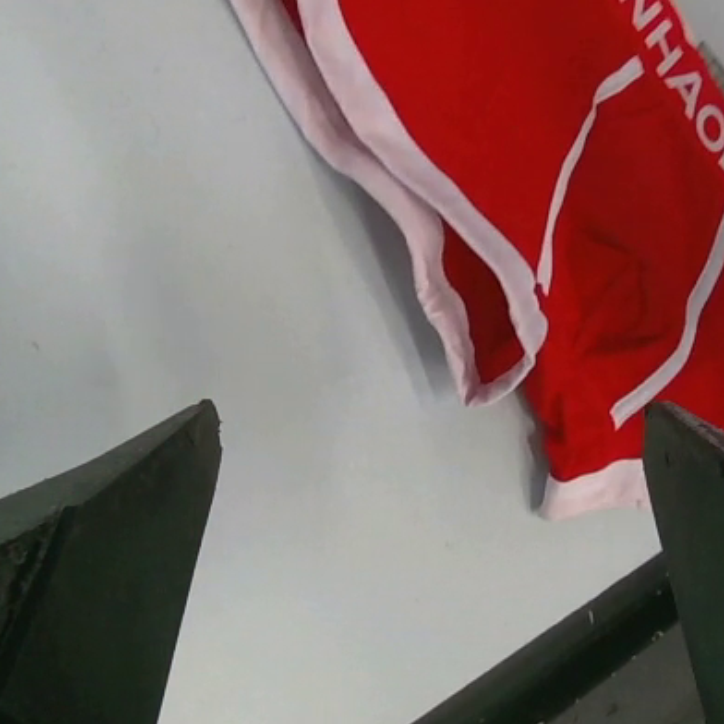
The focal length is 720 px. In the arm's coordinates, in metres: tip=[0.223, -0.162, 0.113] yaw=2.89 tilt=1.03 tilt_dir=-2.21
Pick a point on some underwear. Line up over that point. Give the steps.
Underwear: at (481, 50)
Where the gripper would land: (261, 403)
Error right in the picture ~ 0.084 m
Error up in the picture ~ 0.135 m
Picture right, in the arm's axes = (cos(yaw), sin(yaw)) = (cos(2.89), sin(2.89)) = (-0.969, 0.249)
Picture up, in the arm's axes = (-sin(yaw), cos(yaw)) = (-0.249, -0.969)
Move = error right * picture right + error up * picture up = 0.084 * (-0.969, 0.249) + 0.135 * (-0.249, -0.969) = (-0.115, -0.110) m
Target = tip + move = (0.223, -0.162) + (-0.115, -0.110) = (0.108, -0.272) m
Distance to move = sqrt((-0.115)**2 + (-0.110)**2) = 0.159 m
Lined up before the move (within 0.02 m)? 0.159 >= 0.02, so no
